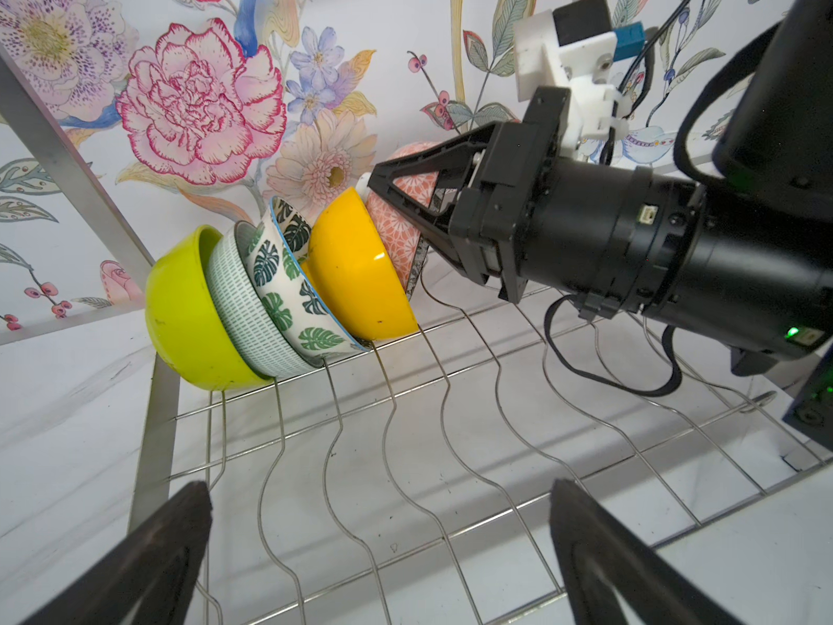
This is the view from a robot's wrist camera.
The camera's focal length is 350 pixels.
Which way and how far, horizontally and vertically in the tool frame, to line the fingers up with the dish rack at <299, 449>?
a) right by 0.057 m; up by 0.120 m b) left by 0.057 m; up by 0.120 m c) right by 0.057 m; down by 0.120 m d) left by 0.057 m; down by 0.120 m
d) left by 0.057 m; down by 0.120 m
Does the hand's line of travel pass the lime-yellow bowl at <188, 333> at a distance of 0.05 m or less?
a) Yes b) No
b) No
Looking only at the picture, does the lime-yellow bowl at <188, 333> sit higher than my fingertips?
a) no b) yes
b) yes
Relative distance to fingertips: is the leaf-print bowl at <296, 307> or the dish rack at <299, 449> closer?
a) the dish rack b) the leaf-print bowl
b) the leaf-print bowl
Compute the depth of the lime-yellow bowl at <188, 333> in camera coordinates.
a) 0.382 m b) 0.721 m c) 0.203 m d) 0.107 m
c) 0.203 m
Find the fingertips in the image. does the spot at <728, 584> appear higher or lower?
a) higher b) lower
b) lower
